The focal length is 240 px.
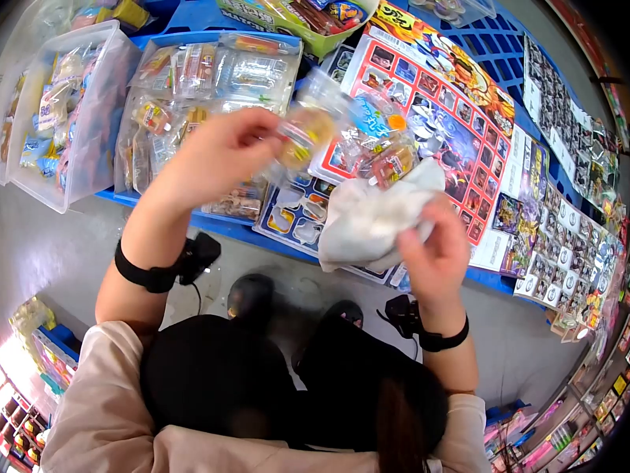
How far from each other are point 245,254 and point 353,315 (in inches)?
11.15

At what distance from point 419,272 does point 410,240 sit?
0.029 m

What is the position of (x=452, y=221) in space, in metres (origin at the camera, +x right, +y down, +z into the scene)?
(0.111, -0.013, 0.173)

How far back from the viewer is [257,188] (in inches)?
13.09

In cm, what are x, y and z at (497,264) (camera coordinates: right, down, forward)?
(42.9, 6.1, 44.2)

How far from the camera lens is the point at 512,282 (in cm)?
47.5

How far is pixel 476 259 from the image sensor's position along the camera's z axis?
438 mm

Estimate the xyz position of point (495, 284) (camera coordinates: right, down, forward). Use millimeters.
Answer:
(451, 111, 465)

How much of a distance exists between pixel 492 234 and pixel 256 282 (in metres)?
0.527

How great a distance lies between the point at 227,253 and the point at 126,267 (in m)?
0.365

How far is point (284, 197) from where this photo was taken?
0.360 meters

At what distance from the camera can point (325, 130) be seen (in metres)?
0.194

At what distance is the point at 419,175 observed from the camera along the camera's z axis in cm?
32.0

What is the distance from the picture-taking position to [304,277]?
0.562m

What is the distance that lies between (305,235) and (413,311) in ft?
0.650

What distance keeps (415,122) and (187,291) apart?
2.124 feet

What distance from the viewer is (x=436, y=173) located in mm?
318

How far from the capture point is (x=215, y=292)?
1.836 feet
